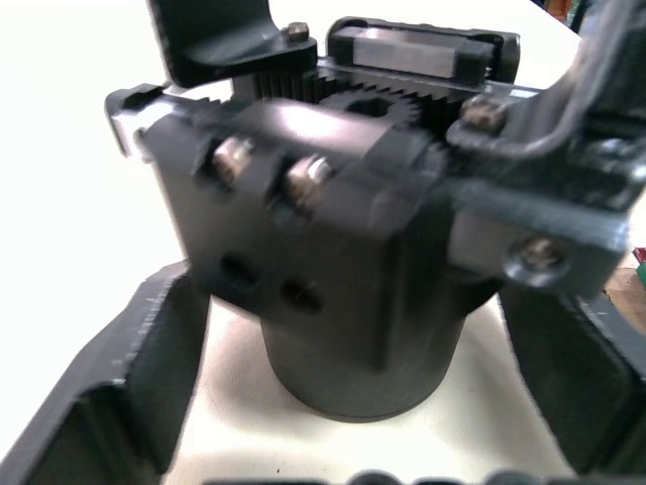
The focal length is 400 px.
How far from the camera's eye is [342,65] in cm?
8.1

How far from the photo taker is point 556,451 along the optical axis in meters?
0.08

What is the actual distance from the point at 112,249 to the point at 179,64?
3.15 inches

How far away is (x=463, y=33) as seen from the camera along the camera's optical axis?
0.246 ft

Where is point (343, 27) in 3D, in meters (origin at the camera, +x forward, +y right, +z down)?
(0.082, 0.005, -0.044)

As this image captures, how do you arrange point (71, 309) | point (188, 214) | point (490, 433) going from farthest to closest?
point (71, 309)
point (490, 433)
point (188, 214)

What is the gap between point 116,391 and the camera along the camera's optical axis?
0.06 meters

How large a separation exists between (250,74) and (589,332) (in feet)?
0.25

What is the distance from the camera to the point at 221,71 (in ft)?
0.23

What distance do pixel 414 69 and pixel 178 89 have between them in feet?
0.14

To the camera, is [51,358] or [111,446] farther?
[51,358]

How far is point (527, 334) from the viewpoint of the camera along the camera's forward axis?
0.08 meters

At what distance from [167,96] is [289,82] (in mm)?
24

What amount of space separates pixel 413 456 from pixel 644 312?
70mm

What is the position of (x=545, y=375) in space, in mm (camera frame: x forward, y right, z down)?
(75, 43, 26)

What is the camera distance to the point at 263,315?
0.201 feet

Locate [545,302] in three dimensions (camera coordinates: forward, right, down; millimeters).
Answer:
(76, 43, 12)

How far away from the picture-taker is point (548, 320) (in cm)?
7.5

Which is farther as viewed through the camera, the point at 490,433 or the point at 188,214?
the point at 490,433

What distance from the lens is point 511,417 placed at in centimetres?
8.8

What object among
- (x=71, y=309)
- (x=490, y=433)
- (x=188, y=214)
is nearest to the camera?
(x=188, y=214)

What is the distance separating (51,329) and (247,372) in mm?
54
